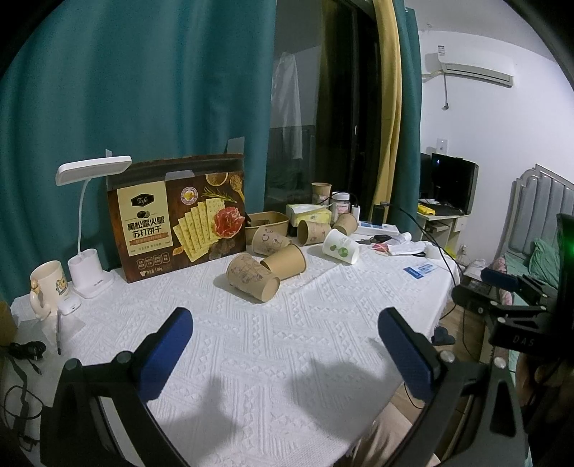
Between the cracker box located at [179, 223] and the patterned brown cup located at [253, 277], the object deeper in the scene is the cracker box.
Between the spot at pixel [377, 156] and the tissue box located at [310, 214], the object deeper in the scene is the spot at pixel [377, 156].
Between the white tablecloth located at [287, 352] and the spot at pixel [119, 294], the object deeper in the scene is the spot at pixel [119, 294].
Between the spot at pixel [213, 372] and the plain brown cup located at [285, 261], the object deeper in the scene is the plain brown cup located at [285, 261].
